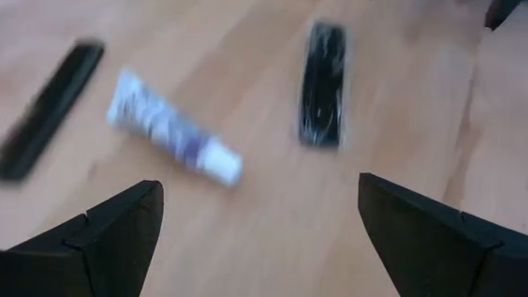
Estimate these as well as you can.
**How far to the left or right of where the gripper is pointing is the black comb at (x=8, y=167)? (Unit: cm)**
14.6 centimeters to the left

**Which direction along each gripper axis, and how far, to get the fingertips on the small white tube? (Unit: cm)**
6.4 centimeters to the left / 0.3 centimeters up / 7.8 centimeters forward

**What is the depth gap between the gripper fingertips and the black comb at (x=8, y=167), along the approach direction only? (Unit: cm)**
around 6.8 centimeters

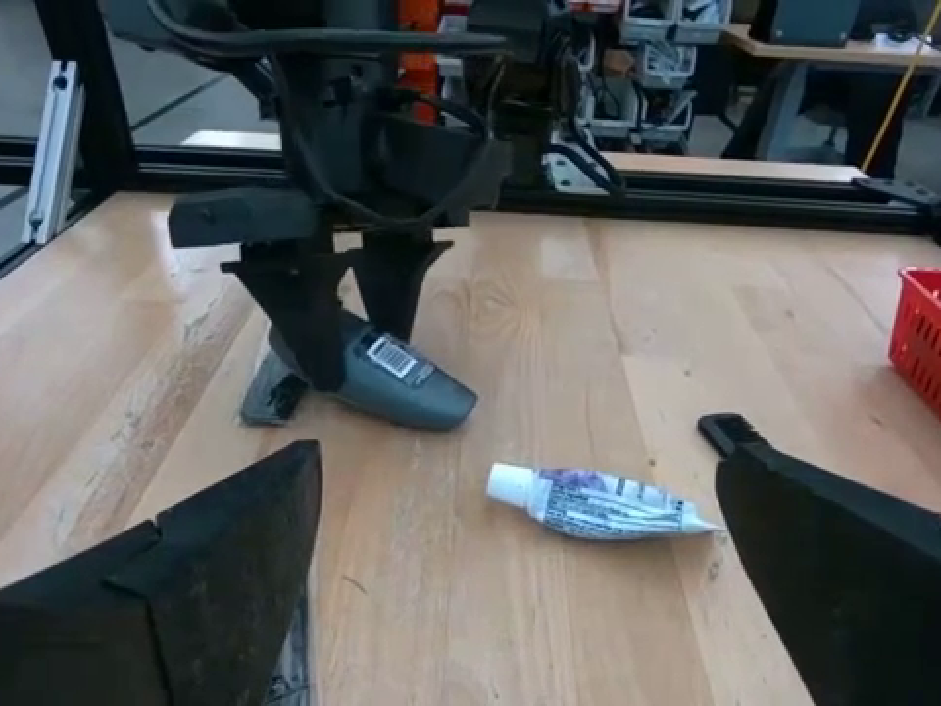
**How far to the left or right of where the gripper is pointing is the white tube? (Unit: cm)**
4.2 centimeters to the right

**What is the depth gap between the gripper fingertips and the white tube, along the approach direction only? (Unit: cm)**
around 13.5 centimeters

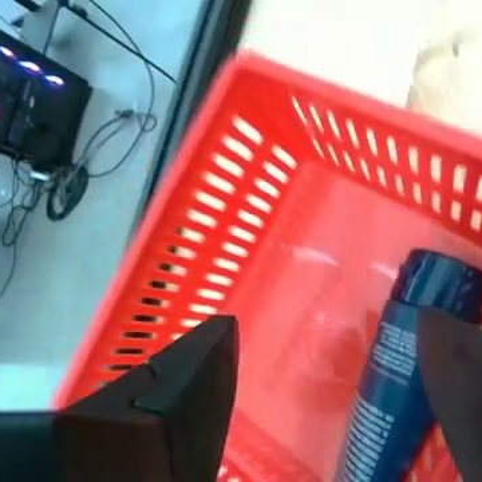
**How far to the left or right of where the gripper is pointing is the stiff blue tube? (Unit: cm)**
3.7 centimeters to the right

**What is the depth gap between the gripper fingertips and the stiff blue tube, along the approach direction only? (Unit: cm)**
around 2.3 centimeters

